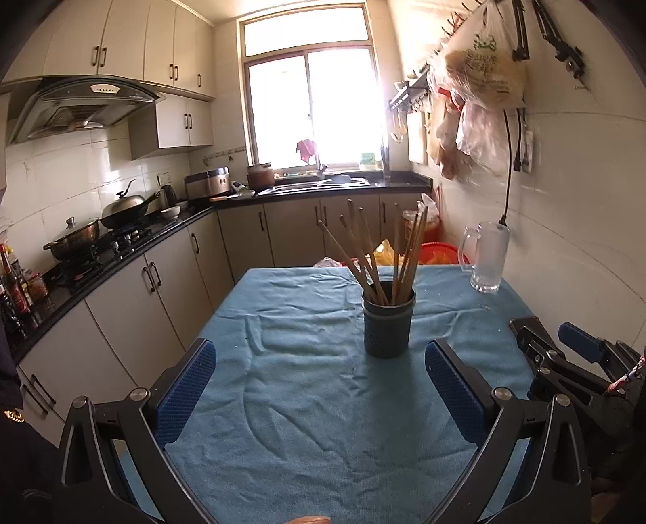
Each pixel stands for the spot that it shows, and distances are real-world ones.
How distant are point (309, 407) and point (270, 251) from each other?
4.826ft

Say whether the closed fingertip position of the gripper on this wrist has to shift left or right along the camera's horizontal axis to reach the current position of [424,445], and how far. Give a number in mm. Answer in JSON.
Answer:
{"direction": "right", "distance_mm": 125}

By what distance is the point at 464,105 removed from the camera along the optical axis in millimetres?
553

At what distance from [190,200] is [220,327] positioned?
1.459 meters

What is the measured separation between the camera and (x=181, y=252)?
1211 millimetres

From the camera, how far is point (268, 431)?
0.264 meters

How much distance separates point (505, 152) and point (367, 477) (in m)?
0.837

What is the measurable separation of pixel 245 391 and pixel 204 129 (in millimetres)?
2131

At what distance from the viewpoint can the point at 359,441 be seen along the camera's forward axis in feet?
0.804

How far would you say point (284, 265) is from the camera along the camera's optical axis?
1740mm

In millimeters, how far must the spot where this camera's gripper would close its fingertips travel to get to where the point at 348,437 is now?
214

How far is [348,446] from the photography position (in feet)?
0.792

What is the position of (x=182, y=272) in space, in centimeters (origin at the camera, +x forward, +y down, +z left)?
(122.0, 2.0, 76.8)

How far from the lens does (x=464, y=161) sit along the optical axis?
2.709ft

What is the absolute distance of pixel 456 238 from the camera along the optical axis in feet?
3.565

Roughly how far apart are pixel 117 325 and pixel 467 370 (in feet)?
3.662

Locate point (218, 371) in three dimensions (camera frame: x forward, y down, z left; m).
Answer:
(0.360, 0.170, 0.170)

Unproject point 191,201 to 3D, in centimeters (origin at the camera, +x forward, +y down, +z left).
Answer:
(157.5, -48.7, 93.8)

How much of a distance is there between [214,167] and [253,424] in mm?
2219

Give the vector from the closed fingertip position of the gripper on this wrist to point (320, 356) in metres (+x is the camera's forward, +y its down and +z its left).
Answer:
(0.255, 0.108, 0.001)

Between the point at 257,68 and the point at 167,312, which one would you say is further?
the point at 257,68

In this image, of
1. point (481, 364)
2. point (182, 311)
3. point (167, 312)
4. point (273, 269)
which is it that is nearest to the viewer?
point (481, 364)

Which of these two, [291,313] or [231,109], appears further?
[231,109]

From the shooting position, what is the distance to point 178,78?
112.7cm

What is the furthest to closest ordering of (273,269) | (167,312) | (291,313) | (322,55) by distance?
(322,55) > (167,312) > (273,269) > (291,313)

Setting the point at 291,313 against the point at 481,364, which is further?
the point at 291,313

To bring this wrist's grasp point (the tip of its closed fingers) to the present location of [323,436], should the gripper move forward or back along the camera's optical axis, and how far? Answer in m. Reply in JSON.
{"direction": "forward", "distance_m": 0.126}
